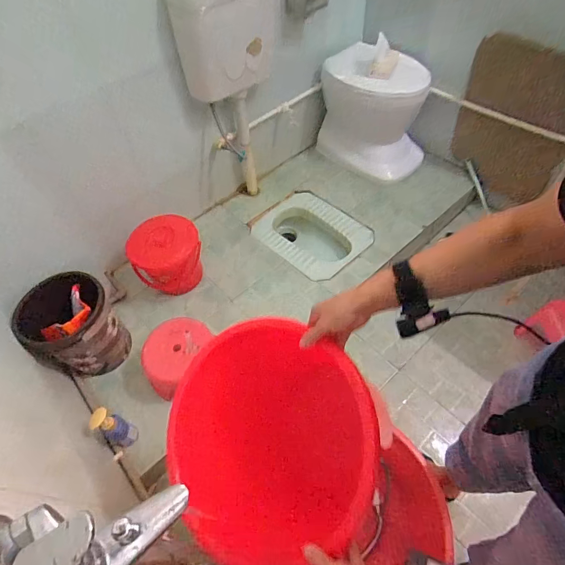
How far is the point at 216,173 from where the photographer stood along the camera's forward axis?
1.721 metres

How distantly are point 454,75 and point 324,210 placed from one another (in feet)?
2.469

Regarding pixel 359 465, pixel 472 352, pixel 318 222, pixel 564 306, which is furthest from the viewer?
pixel 318 222

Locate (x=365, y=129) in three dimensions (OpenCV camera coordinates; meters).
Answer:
(0.357, -0.663, 1.601)

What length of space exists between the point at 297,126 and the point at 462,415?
4.617 feet

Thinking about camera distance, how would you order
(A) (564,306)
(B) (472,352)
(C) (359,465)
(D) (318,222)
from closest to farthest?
(C) (359,465)
(A) (564,306)
(B) (472,352)
(D) (318,222)

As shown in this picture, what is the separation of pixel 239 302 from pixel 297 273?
0.259 m

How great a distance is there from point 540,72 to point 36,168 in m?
1.733

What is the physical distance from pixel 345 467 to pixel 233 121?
1.359 m

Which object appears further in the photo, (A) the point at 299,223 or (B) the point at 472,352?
(A) the point at 299,223

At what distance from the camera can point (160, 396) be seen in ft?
4.037

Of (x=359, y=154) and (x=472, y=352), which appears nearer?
(x=472, y=352)

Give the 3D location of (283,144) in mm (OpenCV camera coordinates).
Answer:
(4, -668, 1794)

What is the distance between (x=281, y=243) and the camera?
5.301ft

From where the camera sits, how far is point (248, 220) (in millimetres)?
1737

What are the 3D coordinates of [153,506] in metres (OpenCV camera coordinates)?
(-0.132, 0.230, 0.380)

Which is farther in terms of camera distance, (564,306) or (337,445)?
(564,306)

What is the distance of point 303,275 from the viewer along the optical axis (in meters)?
1.475

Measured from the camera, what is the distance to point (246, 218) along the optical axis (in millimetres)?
1741

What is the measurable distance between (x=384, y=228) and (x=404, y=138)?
429 millimetres

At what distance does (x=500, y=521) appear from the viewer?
3.426 feet

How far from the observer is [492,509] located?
1.062 m

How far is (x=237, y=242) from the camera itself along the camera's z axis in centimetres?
166.7
